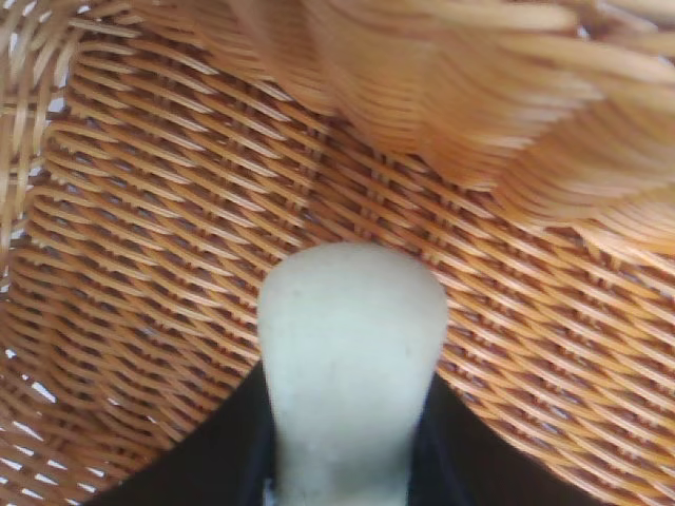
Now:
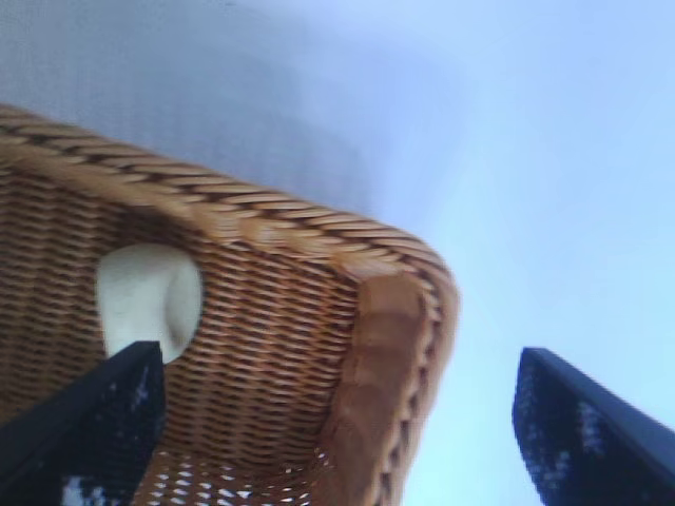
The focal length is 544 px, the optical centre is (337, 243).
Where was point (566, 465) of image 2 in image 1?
on the gripper
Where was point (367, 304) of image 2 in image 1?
out of view
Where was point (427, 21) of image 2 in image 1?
out of view
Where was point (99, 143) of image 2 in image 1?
out of view
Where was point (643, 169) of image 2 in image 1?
out of view
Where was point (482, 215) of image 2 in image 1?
out of view
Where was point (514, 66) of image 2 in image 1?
out of view
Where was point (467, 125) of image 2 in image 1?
out of view
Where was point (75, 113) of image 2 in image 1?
out of view
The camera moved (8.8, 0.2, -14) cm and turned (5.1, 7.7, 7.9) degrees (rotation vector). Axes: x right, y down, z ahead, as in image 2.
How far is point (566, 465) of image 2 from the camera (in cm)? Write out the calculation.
Match in image 1: it moves with the camera, so can't triangulate
Depth: about 10.0 cm
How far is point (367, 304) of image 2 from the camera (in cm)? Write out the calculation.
Match in image 1: out of view, so can't triangulate
Depth: about 28.7 cm
